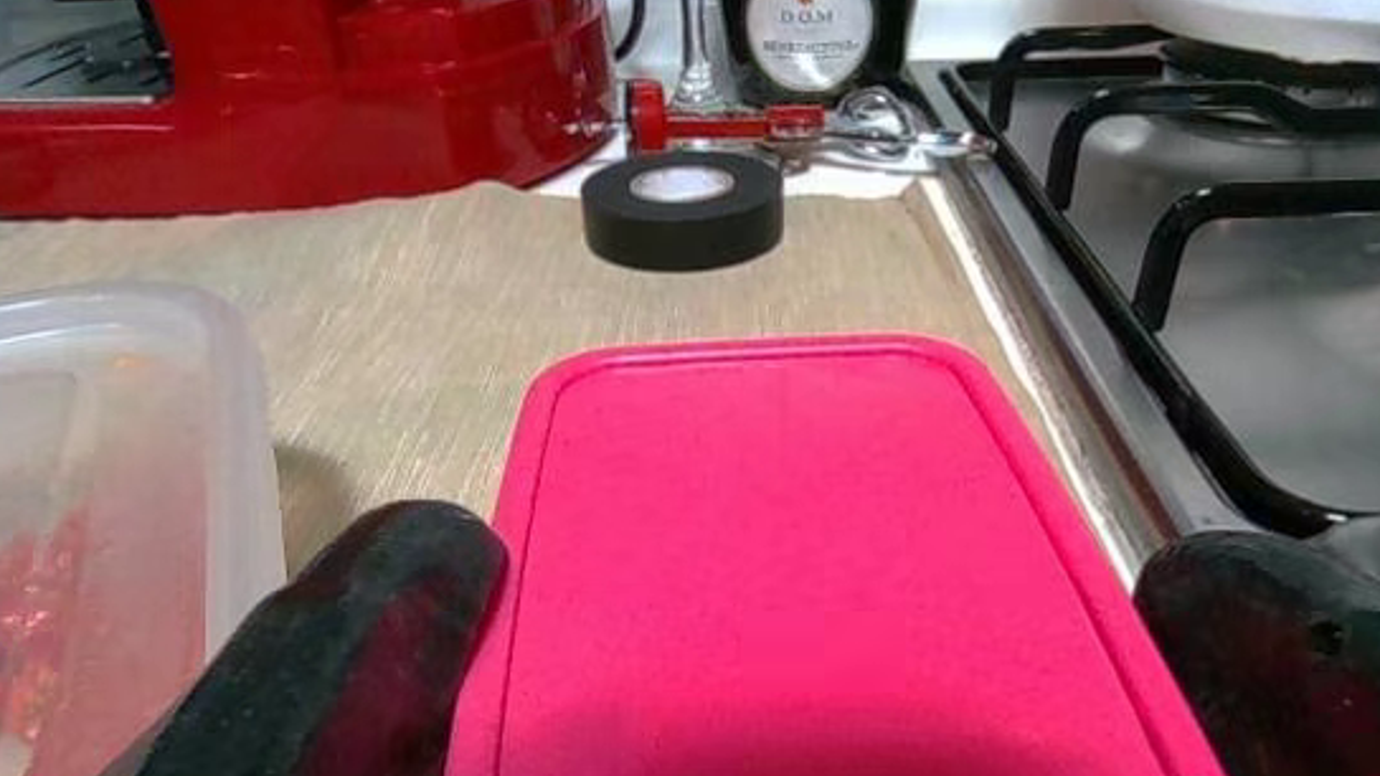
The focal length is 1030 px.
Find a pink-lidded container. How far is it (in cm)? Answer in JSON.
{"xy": [818, 642], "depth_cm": 9.3}
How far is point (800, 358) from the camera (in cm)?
13.6
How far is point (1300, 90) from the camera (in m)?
0.375
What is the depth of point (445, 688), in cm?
8.7
